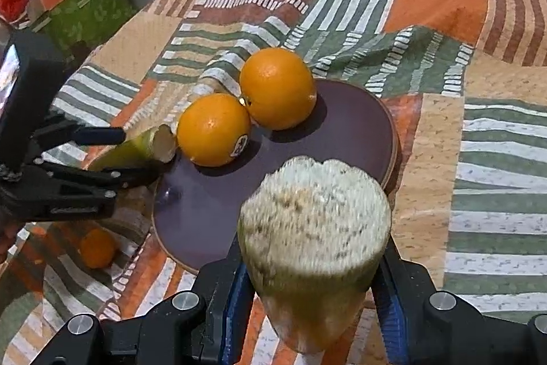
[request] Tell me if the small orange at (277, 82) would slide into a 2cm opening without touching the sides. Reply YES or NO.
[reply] NO.
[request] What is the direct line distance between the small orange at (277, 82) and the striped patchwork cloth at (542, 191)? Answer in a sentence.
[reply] In the real scene, the small orange at (277, 82) and the striped patchwork cloth at (542, 191) are separated by 19.7cm, point to point.
